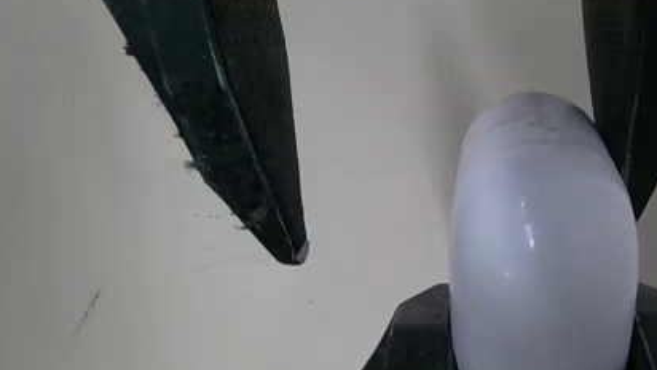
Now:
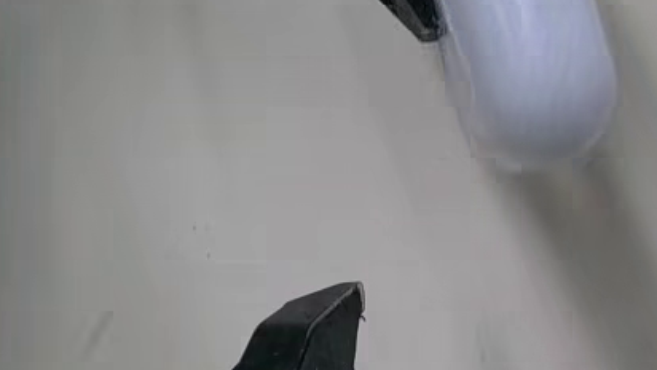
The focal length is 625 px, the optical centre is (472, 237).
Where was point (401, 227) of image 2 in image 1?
[414, 205]
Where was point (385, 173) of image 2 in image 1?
[399, 139]
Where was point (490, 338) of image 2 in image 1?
hidden
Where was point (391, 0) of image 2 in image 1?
moved
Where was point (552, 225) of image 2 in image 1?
hidden
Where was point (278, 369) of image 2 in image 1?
on the gripper
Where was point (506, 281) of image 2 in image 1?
hidden
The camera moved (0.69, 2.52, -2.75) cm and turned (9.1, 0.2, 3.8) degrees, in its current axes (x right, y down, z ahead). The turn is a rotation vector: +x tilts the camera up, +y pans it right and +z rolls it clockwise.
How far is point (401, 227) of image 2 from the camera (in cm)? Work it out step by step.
In image 1: (414, 205)
Lens distortion: small
With the camera's turn undone = (414, 205) rotated by (-9.1, -0.2, -3.8) degrees = (413, 309)
Shift in y = 309 − 227 = 82 px
Pixels from centre = 309 − 237 = 72 px
Depth = (focal length × move down − pixels from centre × move ahead) ÷ shift = (625 × 2.52 − 72 × (-2.75)) ÷ 82 = (1575 − (-198)) ÷ 82 = 1773 ÷ 82 = 21.6 cm
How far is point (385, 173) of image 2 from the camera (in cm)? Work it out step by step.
In image 1: (399, 139)
Lens distortion: small
With the camera's turn undone = (399, 139) rotated by (-9.1, -0.2, -3.8) degrees = (395, 244)
Shift in y = 244 − 173 = 71 px
Pixels from centre = 244 − 237 = 7 px
Depth = (focal length × move down − pixels from centre × move ahead) ÷ shift = (625 × 2.52 − 7 × (-2.75)) ÷ 71 = (1575 − (-19.25)) ÷ 71 = 1594.25 ÷ 71 = 22.5 cm
